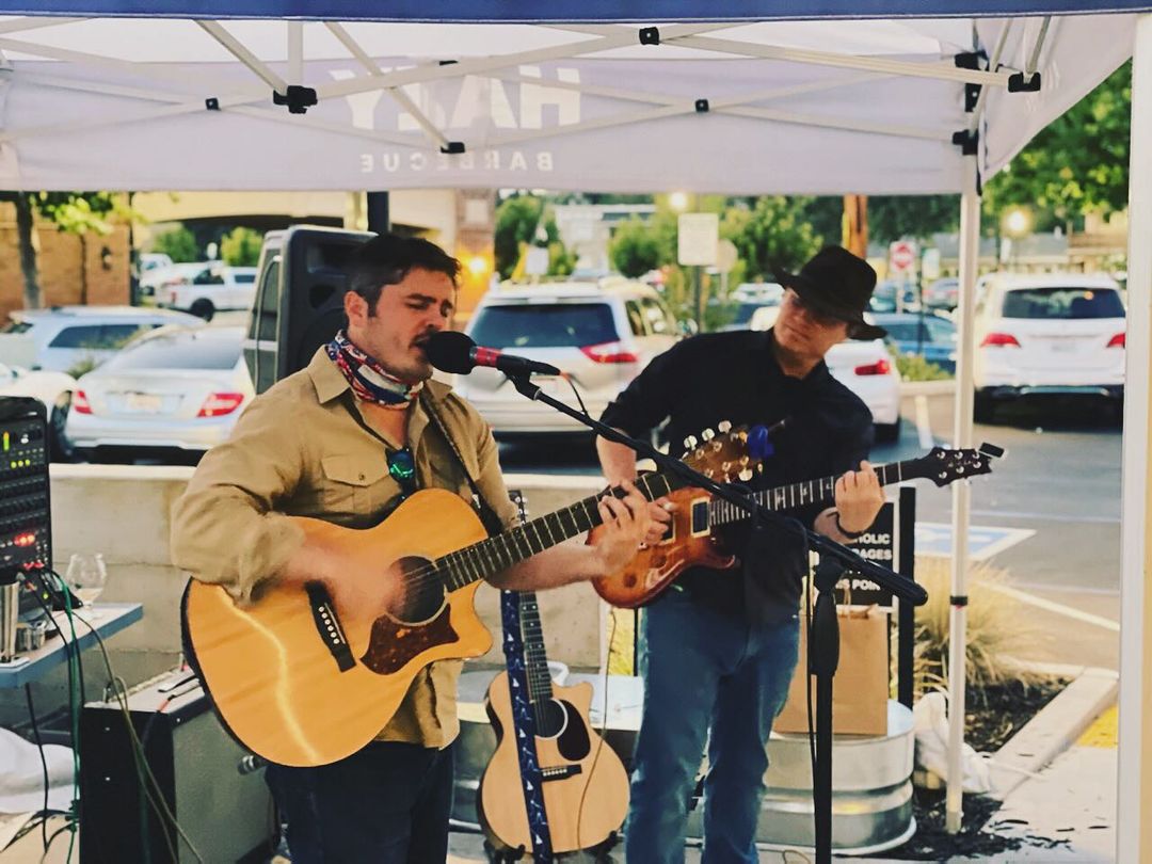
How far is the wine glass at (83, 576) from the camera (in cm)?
418.4
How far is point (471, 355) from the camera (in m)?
2.64
